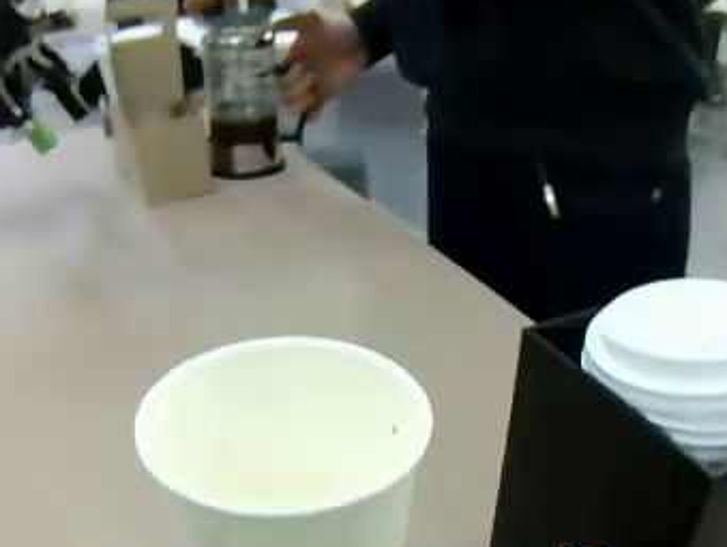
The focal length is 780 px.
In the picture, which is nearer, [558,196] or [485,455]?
[485,455]

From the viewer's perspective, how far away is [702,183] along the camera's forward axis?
387.3 cm

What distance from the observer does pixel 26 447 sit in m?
0.464

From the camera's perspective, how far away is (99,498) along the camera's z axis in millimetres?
424

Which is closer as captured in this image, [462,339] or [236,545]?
[236,545]

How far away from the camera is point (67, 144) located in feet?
3.615

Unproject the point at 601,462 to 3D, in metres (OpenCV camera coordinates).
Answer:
(0.092, 0.070, 0.285)

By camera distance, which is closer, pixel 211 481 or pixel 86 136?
pixel 211 481

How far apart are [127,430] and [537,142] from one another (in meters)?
0.466

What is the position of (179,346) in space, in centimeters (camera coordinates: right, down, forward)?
(-13.8, 5.3, 57.7)

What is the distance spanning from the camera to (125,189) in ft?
2.981

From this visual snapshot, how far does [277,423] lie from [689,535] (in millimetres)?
151

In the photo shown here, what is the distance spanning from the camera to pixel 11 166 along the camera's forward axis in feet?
3.355

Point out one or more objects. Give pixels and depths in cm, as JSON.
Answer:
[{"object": "dark drink", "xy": [245, 140], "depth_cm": 92.7}, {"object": "tall white cup", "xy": [284, 541], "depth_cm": 19.5}, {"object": "carrier", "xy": [157, 114], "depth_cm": 91.7}]

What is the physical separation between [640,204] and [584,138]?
8.6 cm

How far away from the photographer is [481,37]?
0.720 m

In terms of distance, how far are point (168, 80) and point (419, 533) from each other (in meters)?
0.679

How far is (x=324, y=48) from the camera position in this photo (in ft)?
3.052
